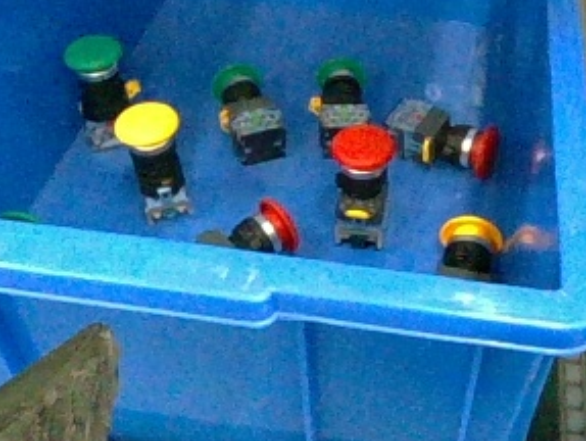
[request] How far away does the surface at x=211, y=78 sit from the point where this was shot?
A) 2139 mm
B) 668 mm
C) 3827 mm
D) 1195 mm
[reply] B
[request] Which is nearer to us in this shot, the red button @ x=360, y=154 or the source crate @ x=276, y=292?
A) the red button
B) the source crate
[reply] B
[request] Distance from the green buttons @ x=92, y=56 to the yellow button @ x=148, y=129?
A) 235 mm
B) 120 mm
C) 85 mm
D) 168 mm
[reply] C
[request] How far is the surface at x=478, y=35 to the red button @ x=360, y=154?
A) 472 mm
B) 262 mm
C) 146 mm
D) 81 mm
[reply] B
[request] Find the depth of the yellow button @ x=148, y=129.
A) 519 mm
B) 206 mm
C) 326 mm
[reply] A
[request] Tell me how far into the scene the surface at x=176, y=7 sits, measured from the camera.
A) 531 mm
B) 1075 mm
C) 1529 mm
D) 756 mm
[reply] D
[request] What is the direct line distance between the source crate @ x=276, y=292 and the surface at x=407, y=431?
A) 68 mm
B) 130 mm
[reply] B
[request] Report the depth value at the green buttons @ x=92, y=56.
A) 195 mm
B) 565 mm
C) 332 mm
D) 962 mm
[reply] B
